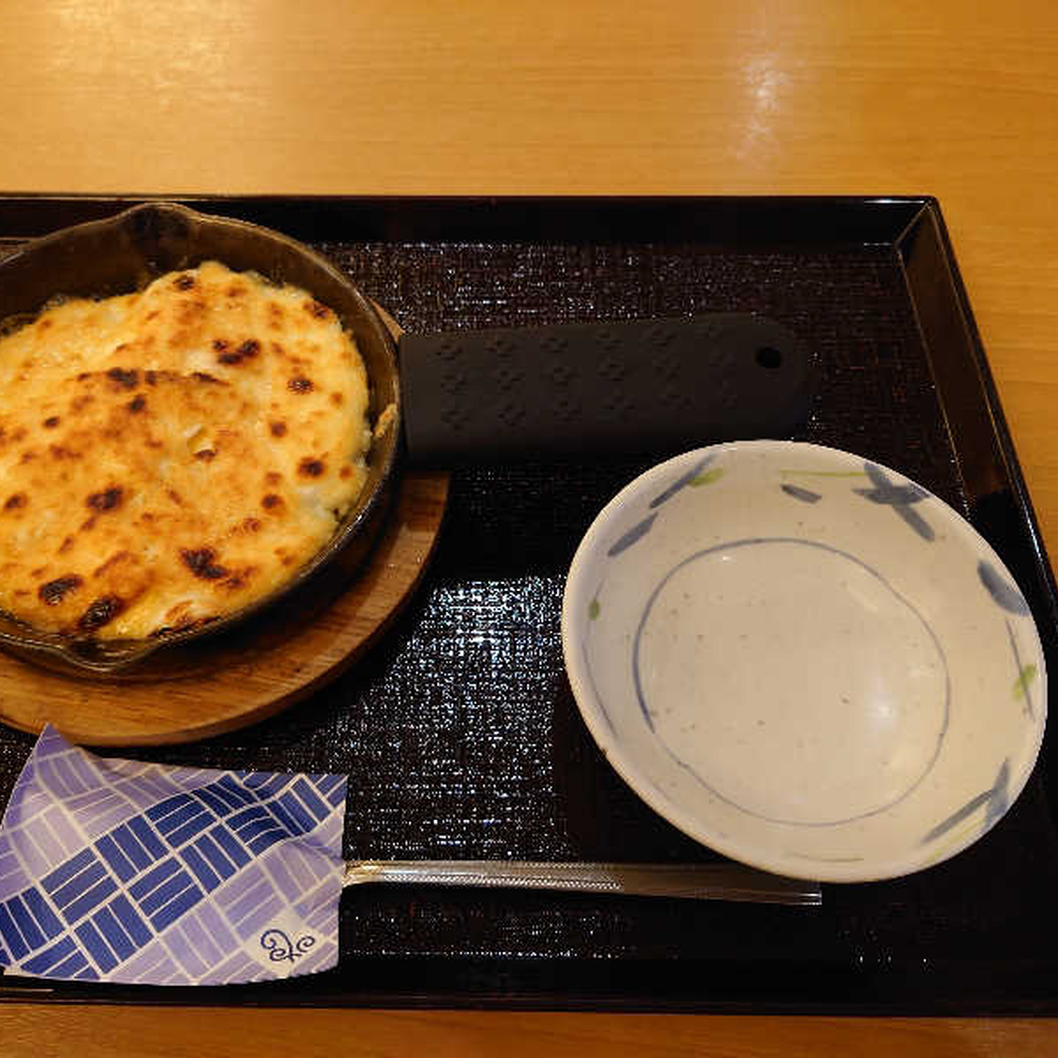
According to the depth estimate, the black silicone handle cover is 0.33 meters from the camera.
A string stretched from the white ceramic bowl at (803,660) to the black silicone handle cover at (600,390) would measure 0.10 meters.
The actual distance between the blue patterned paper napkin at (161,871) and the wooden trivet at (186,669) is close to 0.06 meters.
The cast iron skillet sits 0.34 meters from the camera.
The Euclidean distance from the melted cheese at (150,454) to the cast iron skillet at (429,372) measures 0.08 meters.
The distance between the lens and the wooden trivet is 0.33 meters.
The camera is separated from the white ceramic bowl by 0.33 meters.
